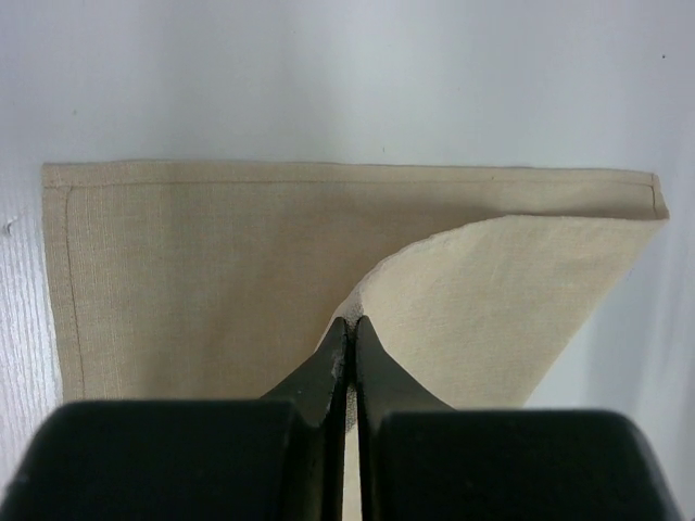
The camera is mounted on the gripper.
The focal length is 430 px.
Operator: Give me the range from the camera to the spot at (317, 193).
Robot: Roughly 244 mm
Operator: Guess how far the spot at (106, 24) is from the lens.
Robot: Roughly 182 mm
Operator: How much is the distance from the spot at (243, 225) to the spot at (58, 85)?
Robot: Roughly 100 mm
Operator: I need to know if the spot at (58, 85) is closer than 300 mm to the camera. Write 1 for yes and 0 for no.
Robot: 1
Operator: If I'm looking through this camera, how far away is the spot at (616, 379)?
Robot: Roughly 456 mm
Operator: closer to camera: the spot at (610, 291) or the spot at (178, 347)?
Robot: The spot at (178, 347)
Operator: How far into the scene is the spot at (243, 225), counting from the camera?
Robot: Roughly 228 mm
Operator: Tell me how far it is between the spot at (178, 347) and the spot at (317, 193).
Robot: Roughly 113 mm
